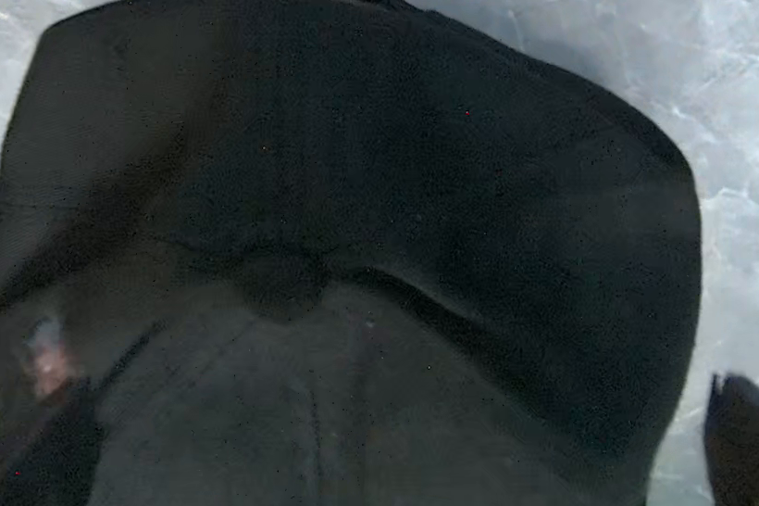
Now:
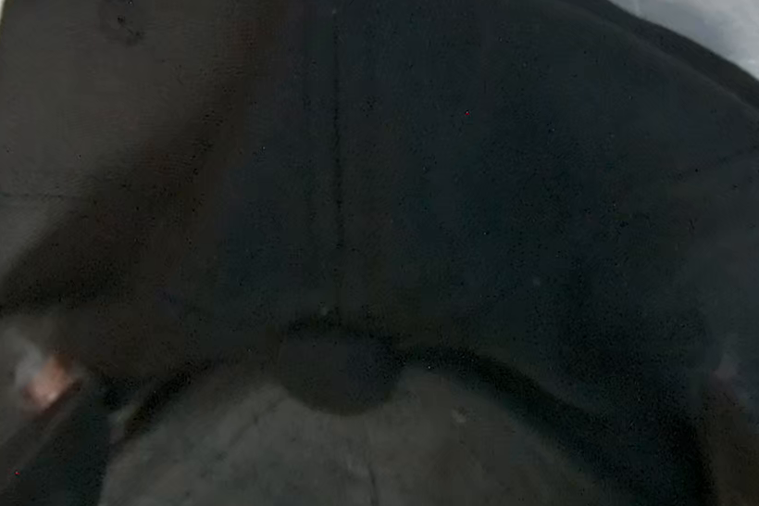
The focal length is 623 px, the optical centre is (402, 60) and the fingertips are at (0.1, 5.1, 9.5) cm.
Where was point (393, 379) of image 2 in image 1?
[320, 289]
